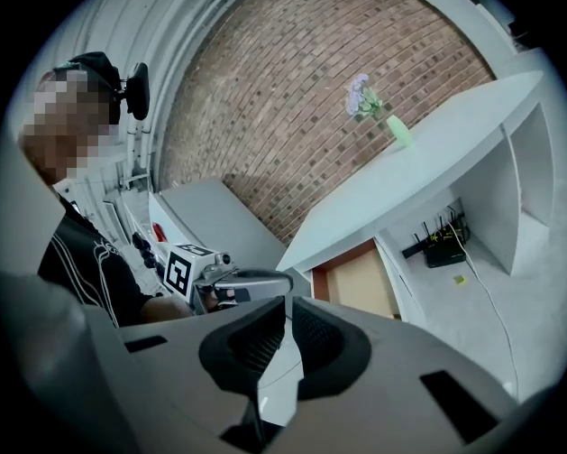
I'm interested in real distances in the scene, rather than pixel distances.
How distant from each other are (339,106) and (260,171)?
2.350 feet

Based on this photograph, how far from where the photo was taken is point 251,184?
1.111 m

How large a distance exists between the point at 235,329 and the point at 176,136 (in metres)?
1.926

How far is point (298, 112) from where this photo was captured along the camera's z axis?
0.717m

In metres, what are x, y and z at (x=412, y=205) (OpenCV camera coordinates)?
(0.339, -0.057, 0.273)

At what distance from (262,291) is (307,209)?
91.9 cm

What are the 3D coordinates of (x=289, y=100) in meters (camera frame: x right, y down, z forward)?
(0.036, -0.821, 0.693)

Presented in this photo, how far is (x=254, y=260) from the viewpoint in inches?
36.52

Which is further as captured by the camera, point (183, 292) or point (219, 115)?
point (219, 115)

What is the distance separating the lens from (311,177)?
906mm

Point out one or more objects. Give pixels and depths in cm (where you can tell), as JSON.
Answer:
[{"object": "drawer", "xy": [363, 283], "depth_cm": 45.4}, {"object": "black router", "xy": [438, 249]}]

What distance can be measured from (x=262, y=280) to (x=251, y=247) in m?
0.823

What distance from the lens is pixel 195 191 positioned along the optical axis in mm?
890

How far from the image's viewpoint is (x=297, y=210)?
1075 mm

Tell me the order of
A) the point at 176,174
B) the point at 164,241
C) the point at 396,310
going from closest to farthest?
the point at 396,310, the point at 164,241, the point at 176,174

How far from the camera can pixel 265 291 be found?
0.172 m

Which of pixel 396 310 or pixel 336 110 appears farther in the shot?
pixel 336 110

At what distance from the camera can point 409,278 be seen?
1.535 ft
